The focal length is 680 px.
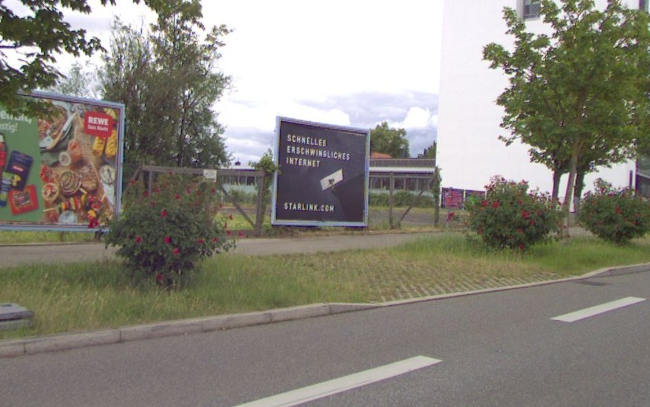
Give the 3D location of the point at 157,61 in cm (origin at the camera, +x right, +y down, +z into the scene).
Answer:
(-1004, -817, 3976)

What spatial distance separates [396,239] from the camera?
18.6 metres

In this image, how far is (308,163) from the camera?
19.1 m

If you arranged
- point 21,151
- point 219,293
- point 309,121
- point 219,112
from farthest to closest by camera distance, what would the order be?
point 219,112, point 309,121, point 21,151, point 219,293

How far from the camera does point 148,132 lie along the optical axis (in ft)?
129

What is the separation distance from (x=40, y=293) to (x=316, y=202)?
11843 mm

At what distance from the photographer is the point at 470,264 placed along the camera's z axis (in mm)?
13880

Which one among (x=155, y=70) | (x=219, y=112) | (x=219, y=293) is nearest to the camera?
(x=219, y=293)

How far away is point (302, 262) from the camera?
12.8 m

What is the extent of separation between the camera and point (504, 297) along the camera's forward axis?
10.3m

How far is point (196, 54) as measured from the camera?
46.2 meters

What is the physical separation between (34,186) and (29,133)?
1079 mm

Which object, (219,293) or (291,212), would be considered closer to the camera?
(219,293)

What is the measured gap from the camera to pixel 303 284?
993cm

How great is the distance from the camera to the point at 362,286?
10.3 metres

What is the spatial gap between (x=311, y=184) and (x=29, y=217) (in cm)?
815

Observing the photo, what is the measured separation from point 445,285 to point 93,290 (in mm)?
5451

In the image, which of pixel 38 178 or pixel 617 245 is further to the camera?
pixel 617 245

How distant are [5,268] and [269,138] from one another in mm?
9756

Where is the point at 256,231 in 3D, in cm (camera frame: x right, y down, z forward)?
(-181, 71, 1788)

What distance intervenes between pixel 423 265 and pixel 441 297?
11.2 ft

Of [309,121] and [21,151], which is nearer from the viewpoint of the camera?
[21,151]

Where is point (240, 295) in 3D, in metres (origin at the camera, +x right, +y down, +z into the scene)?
(-1.06, 1.10, 8.46)
